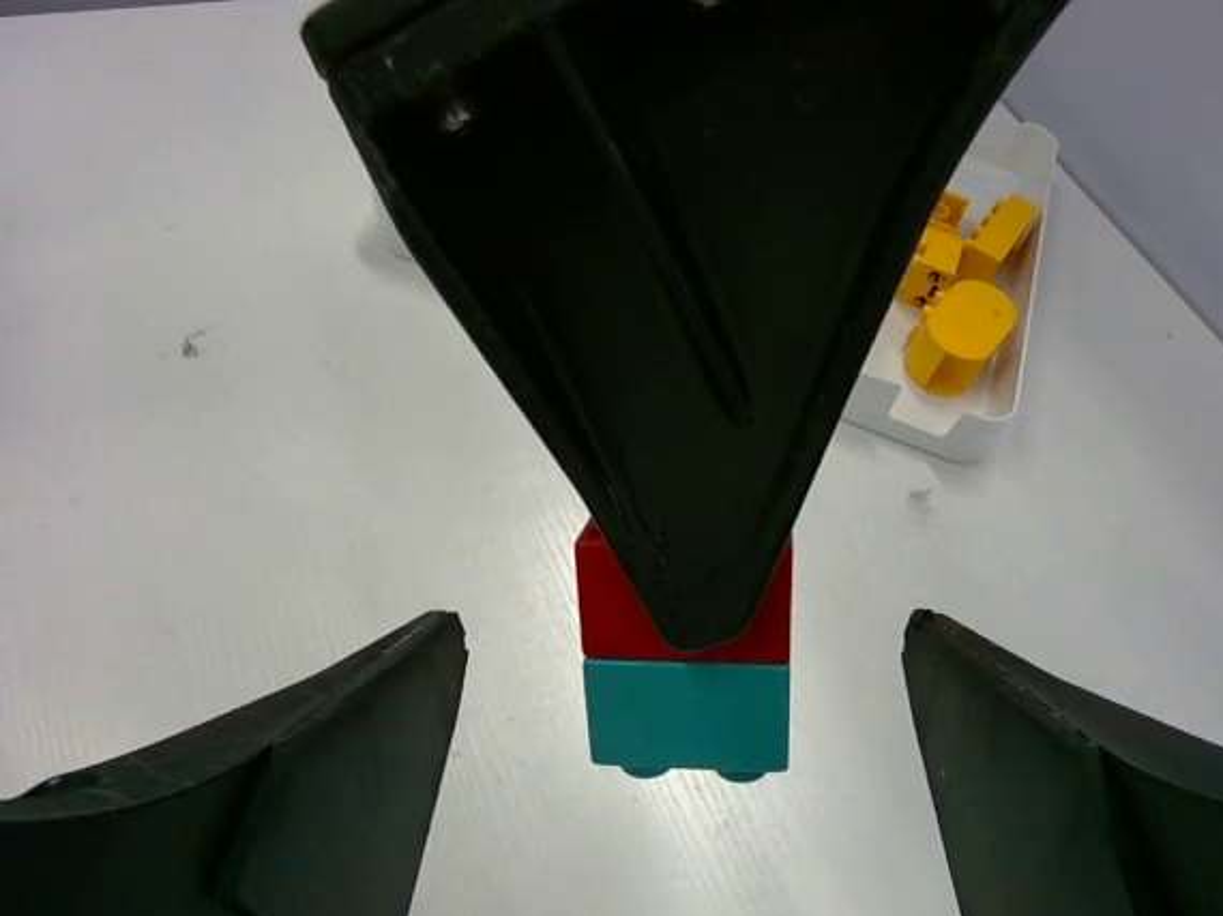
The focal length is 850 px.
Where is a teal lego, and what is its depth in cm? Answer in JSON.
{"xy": [659, 717], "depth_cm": 12.9}
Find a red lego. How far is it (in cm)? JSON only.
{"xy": [616, 627], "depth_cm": 12.5}
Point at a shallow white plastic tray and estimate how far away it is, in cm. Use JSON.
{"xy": [951, 427], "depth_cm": 41.9}
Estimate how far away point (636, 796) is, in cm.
32.2
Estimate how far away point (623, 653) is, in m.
0.126
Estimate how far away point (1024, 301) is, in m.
0.460
